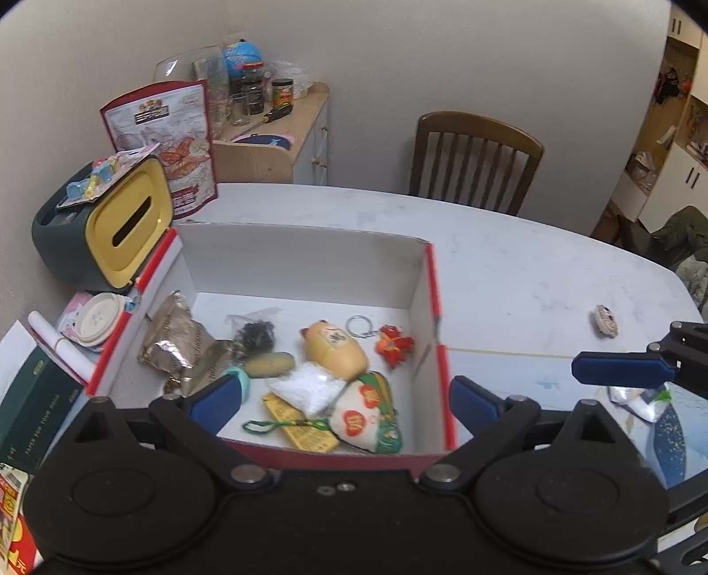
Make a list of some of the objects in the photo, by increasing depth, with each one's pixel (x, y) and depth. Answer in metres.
- yellow paper packet: [307, 438]; 0.269 m
- small wrapped snack: [173, 343]; 0.287 m
- small wrapped snack: [215, 362]; 0.319 m
- orange plush toy: [394, 347]; 0.349 m
- white cardboard box: [310, 275]; 0.374 m
- red white snack bag: [173, 115]; 0.386 m
- white plastic bag: [302, 82]; 0.850 m
- brown wooden chair: [464, 127]; 0.926 m

